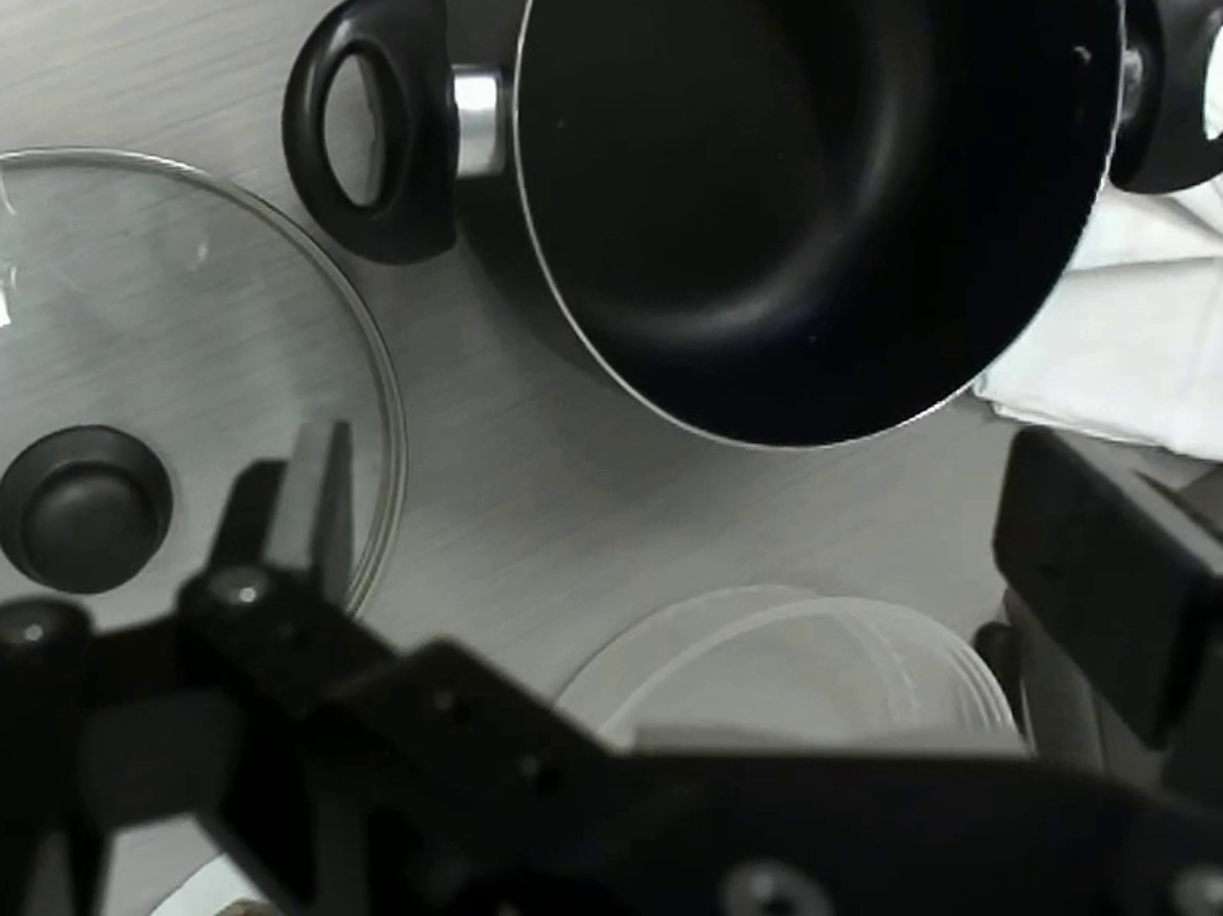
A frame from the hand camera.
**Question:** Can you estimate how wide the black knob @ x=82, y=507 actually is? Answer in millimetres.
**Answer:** Around 59 millimetres

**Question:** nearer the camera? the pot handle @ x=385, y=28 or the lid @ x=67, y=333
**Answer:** The pot handle

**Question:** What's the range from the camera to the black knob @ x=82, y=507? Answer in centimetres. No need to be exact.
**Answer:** Around 42 centimetres

